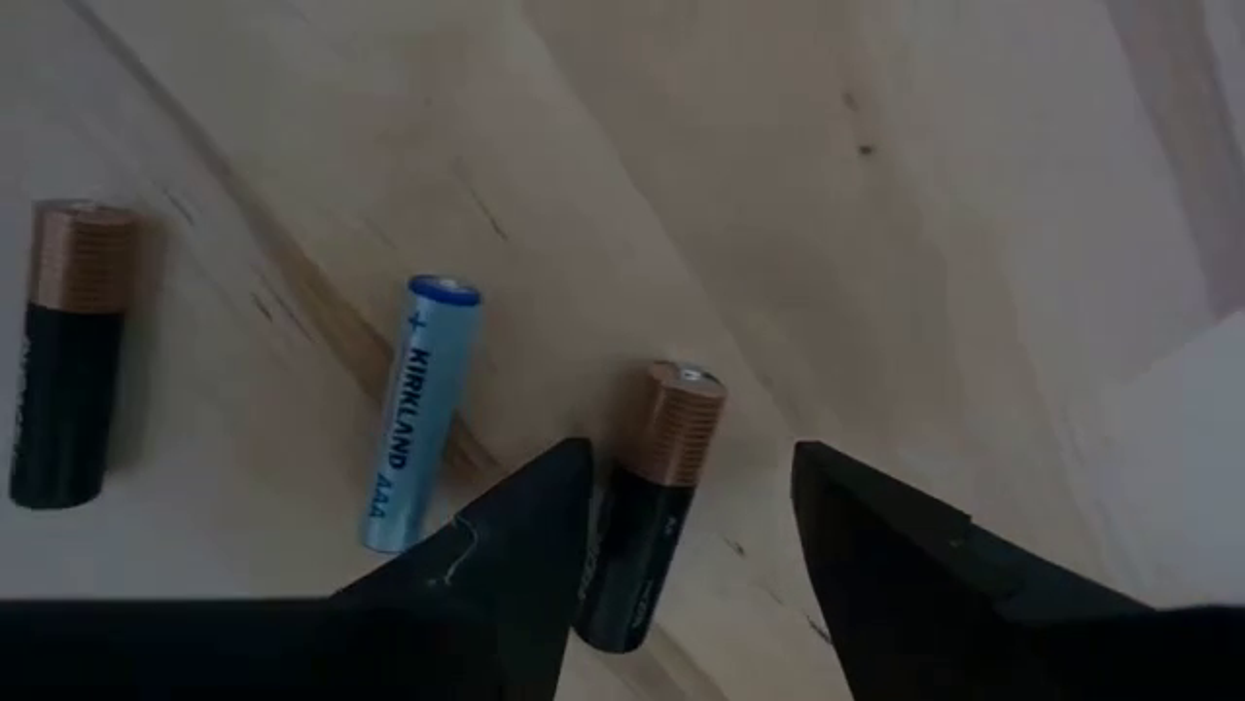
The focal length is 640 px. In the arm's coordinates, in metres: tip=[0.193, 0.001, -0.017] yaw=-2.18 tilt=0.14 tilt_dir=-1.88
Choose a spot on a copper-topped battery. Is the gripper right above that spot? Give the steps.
Copper-topped battery: pixel (652, 509)
Spot straight below the gripper: (690, 461)
Error right in the picture ≈ -0.009 m
Error up in the picture ≈ 0.000 m
Picture right, in the arm's axes = (cos(yaw), sin(yaw)) = (cos(-2.18), sin(-2.18)) = (-0.572, -0.820)
Picture up, in the arm's axes = (-sin(yaw), cos(yaw)) = (0.820, -0.572)
Move = error right × picture right + error up × picture up = -0.009 × (-0.572, -0.820) + 0.000 × (0.820, -0.572) = (0.005, 0.007) m
New position = tip + move = (0.193, 0.001) + (0.005, 0.007) = (0.198, 0.008) m
Distance to move = √(0.005² + 0.007²) = 0.009 m
Lined up (within 0.02 m)? 0.009 < 0.02, so yes
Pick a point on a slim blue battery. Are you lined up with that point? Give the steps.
Slim blue battery: pixel (411, 411)
Spot straight below the gripper: (690, 461)
Error right in the picture ≈ -0.043 m
Error up in the picture ≈ 0.015 m
Picture right, in the arm's axes = (cos(yaw), sin(yaw)) = (cos(-2.18), sin(-2.18)) = (-0.572, -0.820)
Picture up, in the arm's axes = (-sin(yaw), cos(yaw)) = (0.820, -0.572)
Move = error right × picture right + error up × picture up = -0.043 × (-0.572, -0.820) + 0.015 × (0.820, -0.572) = (0.037, 0.027) m
New position = tip + move = (0.193, 0.001) + (0.037, 0.027) = (0.230, 0.028) m
Distance to move = √(0.037² + 0.027²) = 0.046 m
Lined up (within 0.02 m)? 0.046 ≥ 0.02, so no
